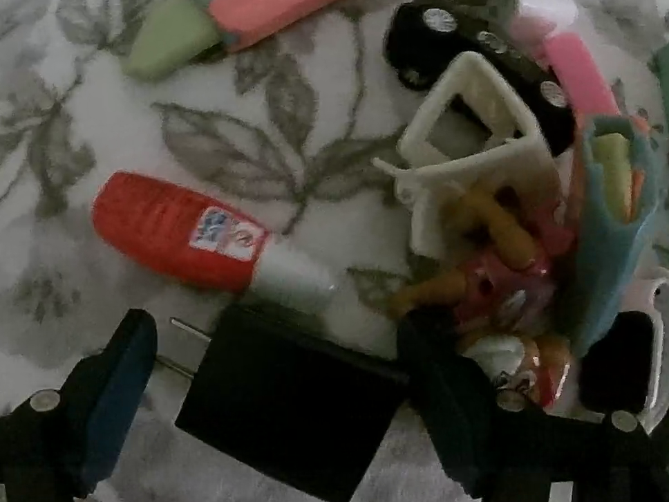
With y measured upward from the image's bottom edge, is the y of the red glue bottle located at (181, 232) greater than the y of the black plug adapter? yes
If a sheet slid horizontally across the camera's lens and covered the red glue bottle located at (181, 232) before the black plug adapter, which side did it come in from, right or left? left
A pointer held at the red glue bottle located at (181, 232) should indicate the black plug adapter. Which way in the image does it aim horizontally, right or left? right
